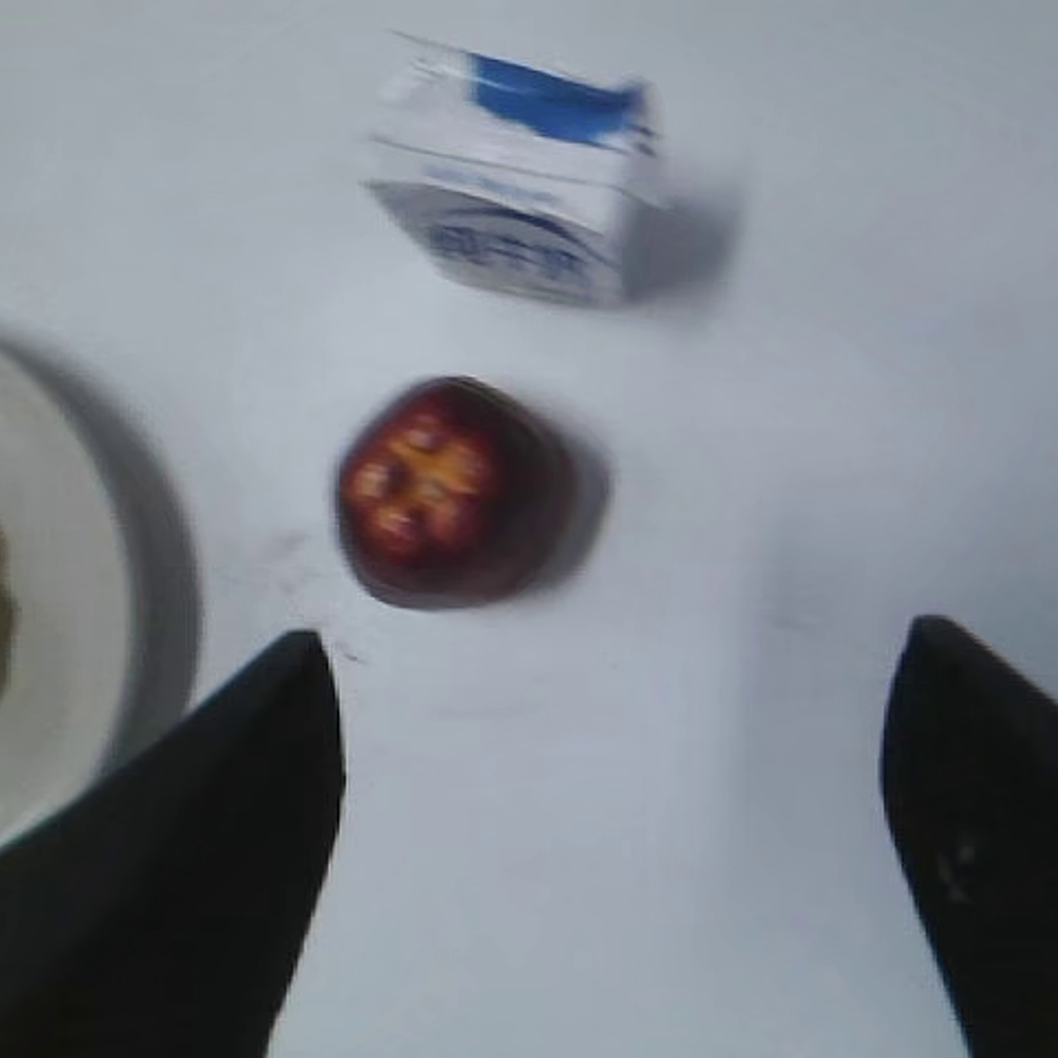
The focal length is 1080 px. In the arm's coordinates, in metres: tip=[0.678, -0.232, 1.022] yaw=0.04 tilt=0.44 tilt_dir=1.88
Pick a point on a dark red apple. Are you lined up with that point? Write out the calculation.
Dark red apple: at (448, 490)
Spot straight below the gripper: (688, 565)
Gap right in the picture ≈ -0.058 m
Gap up in the picture ≈ 0.024 m
Picture right, in the arm's axes = (cos(yaw), sin(yaw)) = (cos(0.04), sin(0.04)) = (0.999, 0.040)
Picture up, in the arm's axes = (-sin(yaw), cos(yaw)) = (-0.040, 0.999)
Move = gap right · picture right + gap up · picture up = -0.058 · (0.999, 0.040) + 0.024 · (-0.040, 0.999) = (-0.059, 0.022) m
New position = tip + move = (0.678, -0.232) + (-0.059, 0.022) = (0.619, -0.210) m
Length of the move = √((-0.059)² + 0.022²) = 0.063 m
Lined up (within 0.02 m)? 0.063 ≥ 0.02, so no
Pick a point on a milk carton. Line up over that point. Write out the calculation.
Milk carton: at (516, 168)
Spot straight below the gripper: (688, 565)
Gap right in the picture ≈ -0.038 m
Gap up in the picture ≈ 0.102 m
Picture right, in the arm's axes = (cos(yaw), sin(yaw)) = (cos(0.04), sin(0.04)) = (0.999, 0.040)
Picture up, in the arm's axes = (-sin(yaw), cos(yaw)) = (-0.040, 0.999)
Move = gap right · picture right + gap up · picture up = -0.038 · (0.999, 0.040) + 0.102 · (-0.040, 0.999) = (-0.042, 0.100) m
New position = tip + move = (0.678, -0.232) + (-0.042, 0.100) = (0.636, -0.132) m
Length of the move = √((-0.042)² + 0.100²) = 0.108 m
Lined up before the move (within 0.02 m)? 0.108 ≥ 0.02, so no
